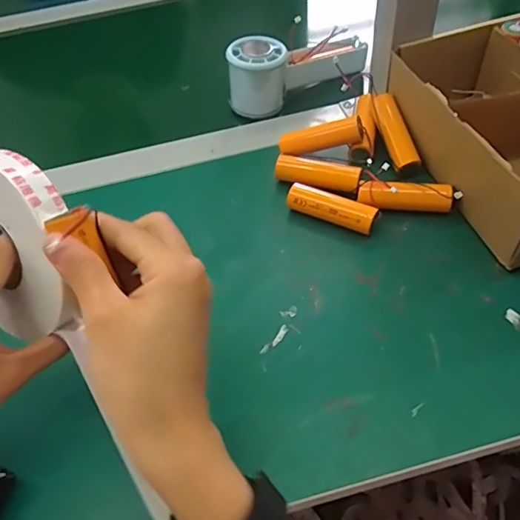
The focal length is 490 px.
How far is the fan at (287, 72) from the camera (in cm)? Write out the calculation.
Opposite edges: (225, 58), (366, 58)
Physical size ≈ 14.3 cm
Apparent size = 366 − 225 = 141 px
Distance from the camera = focal length × physical size / apparent size = 490 × 14.3 / 141 = 49.7 cm
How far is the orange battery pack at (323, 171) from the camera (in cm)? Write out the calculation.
Opposite edges: (275, 165), (359, 181)
Physical size ≈ 7.3 cm
Apparent size = √((359 − 275)² + (181 − 165)²) = 86 px
Distance from the camera = focal length × physical size / apparent size = 490 × 7.3 / 86 = 41.6 cm
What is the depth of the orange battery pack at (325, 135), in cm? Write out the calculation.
Opposite edges: (279, 148), (362, 128)
Physical size ≈ 7.4 cm
Apparent size = √((362 − 279)² + (148 − 128)²) = 85 px
Distance from the camera = focal length × physical size / apparent size = 490 × 7.4 / 85 = 42.7 cm
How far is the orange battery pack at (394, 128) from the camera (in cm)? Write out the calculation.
Opposite edges: (378, 94), (409, 168)
Physical size ≈ 6.9 cm
Apparent size = √((409 − 378)² + (168 − 94)²) = 80 px
Distance from the camera = focal length × physical size / apparent size = 490 × 6.9 / 80 = 42.3 cm
